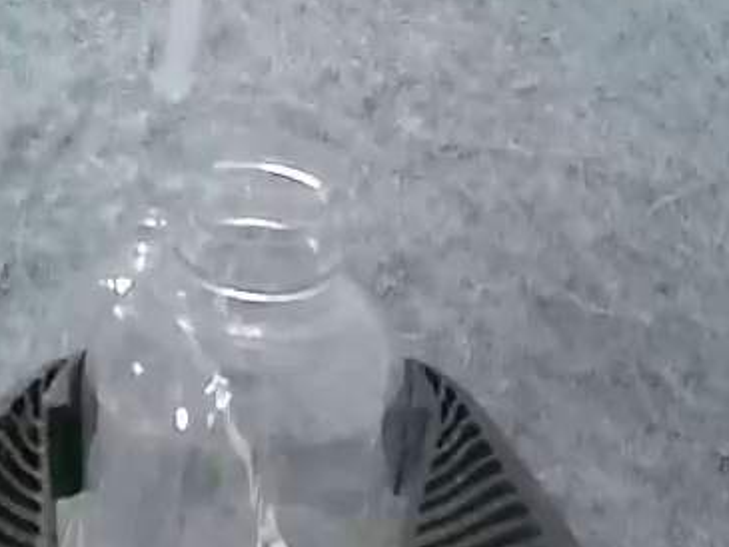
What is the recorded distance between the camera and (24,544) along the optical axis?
9.2cm

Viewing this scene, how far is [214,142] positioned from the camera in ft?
0.870

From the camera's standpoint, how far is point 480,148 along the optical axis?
0.298 m

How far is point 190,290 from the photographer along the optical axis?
8.99 inches

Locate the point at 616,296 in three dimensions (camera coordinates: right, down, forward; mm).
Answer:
(78, 7, 290)

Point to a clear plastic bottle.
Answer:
(236, 414)

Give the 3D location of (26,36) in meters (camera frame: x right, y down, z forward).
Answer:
(-0.101, -0.071, 0.260)

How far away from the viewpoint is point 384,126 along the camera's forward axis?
28.9cm

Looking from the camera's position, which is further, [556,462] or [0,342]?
[556,462]

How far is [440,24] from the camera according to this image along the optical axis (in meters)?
0.315

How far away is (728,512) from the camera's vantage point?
271mm

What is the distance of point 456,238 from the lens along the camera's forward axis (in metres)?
0.281

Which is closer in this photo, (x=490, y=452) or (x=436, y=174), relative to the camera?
(x=490, y=452)

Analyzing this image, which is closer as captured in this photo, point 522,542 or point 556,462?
point 522,542

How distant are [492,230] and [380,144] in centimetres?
4.4

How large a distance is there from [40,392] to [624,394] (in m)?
0.201

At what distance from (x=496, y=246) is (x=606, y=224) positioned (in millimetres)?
42

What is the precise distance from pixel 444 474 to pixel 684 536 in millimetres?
179
